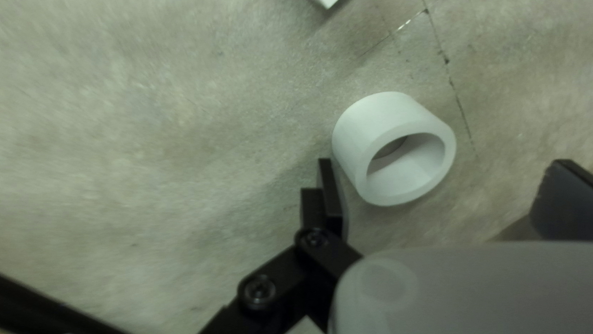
what depth is the spot at column 81, row 121 at
I need it in centimeters.
The spot at column 81, row 121 appears at a camera distance of 19.1 cm.
From the camera's point of view, is the hollow white cylinder @ column 363, row 134 more than 30 cm away? Write 1 for yes and 0 for no.
0
Find the depth of the spot at column 278, row 14. I need it in centimeters.
From the look of it, the spot at column 278, row 14 is 19.1 cm from the camera.
Let me know the depth of the spot at column 489, row 206. I need it in centimeters.
Measured from the camera, the spot at column 489, row 206 is 33.7 cm away.
Identify whichever of the spot at column 522, row 153 and the spot at column 63, row 26 lies farther from the camera.
As for the spot at column 522, row 153 and the spot at column 63, row 26, the farther away is the spot at column 522, row 153.
i need the depth for the spot at column 444, row 17
I need it in centimeters.
The distance from the camera to the spot at column 444, row 17 is 21.9 cm.
